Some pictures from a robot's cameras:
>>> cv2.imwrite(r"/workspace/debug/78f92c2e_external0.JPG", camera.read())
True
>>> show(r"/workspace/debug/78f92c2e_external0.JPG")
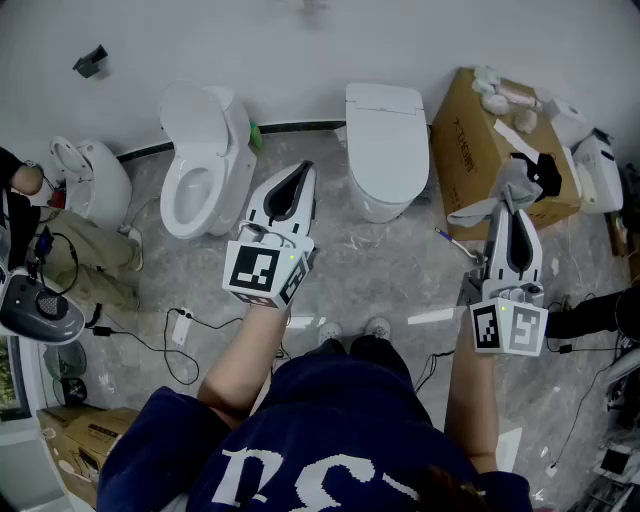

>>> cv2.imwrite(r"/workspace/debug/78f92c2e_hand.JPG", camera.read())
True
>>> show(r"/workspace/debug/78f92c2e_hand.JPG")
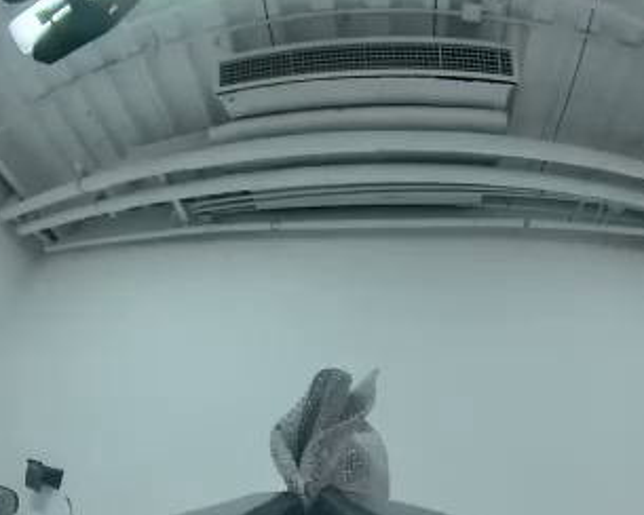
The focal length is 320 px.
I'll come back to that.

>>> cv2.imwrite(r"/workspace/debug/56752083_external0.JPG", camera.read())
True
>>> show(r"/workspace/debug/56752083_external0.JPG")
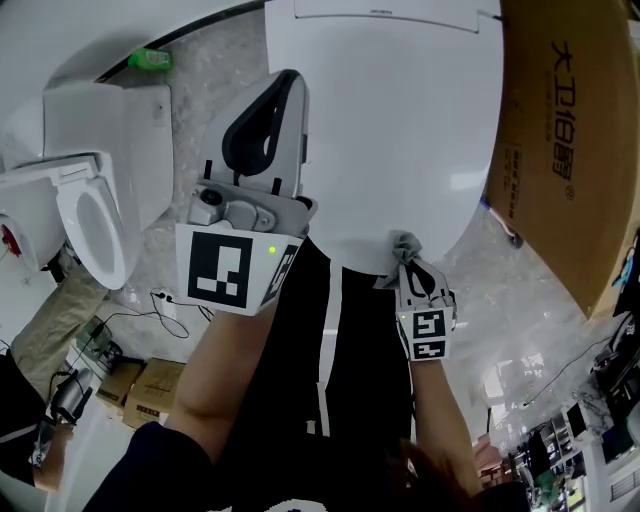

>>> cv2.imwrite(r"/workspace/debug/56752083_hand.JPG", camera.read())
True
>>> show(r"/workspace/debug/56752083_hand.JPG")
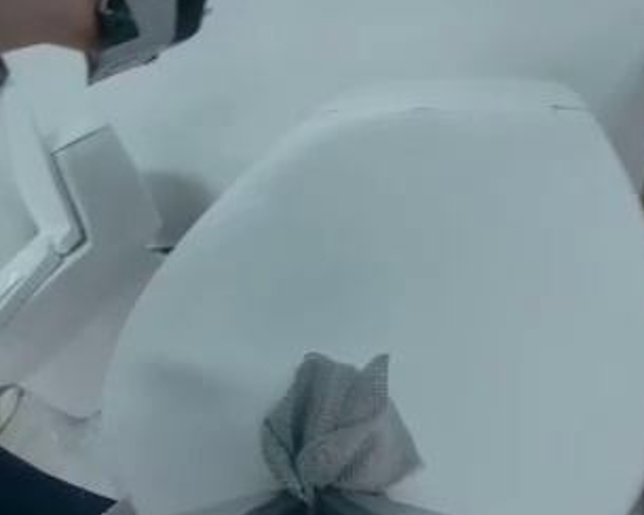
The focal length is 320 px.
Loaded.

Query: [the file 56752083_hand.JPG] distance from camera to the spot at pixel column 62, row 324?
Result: approx. 0.67 m
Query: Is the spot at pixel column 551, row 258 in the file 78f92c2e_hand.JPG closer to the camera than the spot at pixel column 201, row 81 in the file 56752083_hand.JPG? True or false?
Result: false
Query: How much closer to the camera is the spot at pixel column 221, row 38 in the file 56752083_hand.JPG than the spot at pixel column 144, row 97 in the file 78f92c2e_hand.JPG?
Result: 0.97 m
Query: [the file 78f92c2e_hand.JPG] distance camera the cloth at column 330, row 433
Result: approx. 0.11 m
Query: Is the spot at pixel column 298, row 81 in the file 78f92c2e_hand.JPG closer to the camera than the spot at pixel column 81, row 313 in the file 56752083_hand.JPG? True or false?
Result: false
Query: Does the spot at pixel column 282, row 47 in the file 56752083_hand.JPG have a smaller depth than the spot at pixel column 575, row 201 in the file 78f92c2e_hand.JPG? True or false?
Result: true
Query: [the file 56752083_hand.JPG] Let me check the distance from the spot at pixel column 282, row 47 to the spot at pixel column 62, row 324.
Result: approx. 0.86 m
